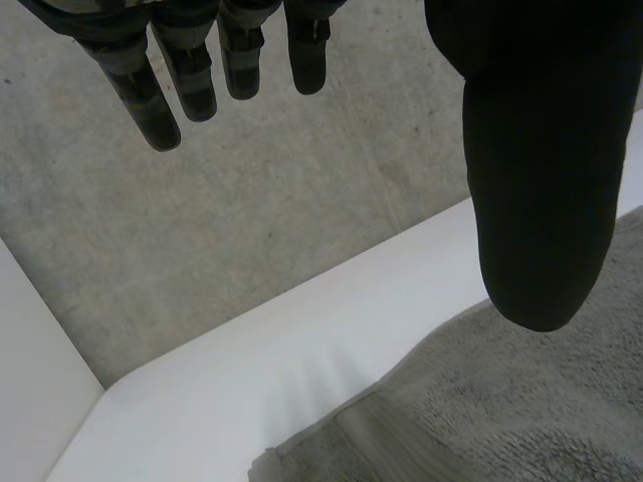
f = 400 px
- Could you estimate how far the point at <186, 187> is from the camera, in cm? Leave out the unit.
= 63.0
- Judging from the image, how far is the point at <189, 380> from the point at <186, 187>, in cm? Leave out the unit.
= 29.6
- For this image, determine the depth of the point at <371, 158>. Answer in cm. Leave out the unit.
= 67.9
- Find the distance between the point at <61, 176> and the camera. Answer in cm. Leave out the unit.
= 59.6
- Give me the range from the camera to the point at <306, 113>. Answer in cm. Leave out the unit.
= 64.7
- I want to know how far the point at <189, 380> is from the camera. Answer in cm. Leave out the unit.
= 52.3
